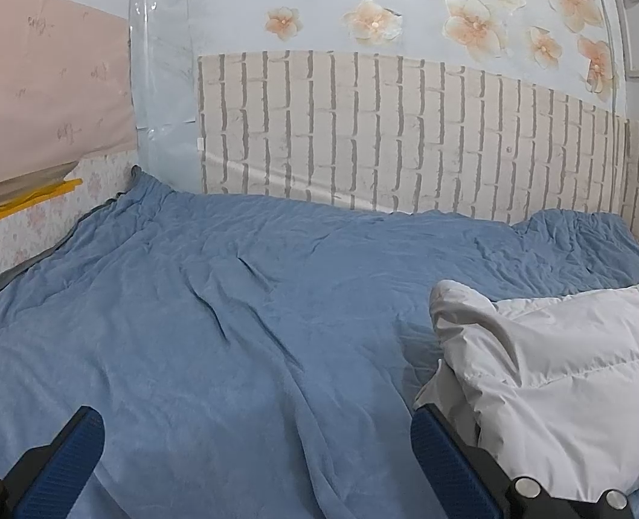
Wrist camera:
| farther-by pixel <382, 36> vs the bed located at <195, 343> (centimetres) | 70 |
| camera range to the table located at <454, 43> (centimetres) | No table visible. |
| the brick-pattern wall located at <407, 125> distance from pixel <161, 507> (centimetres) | 140 |
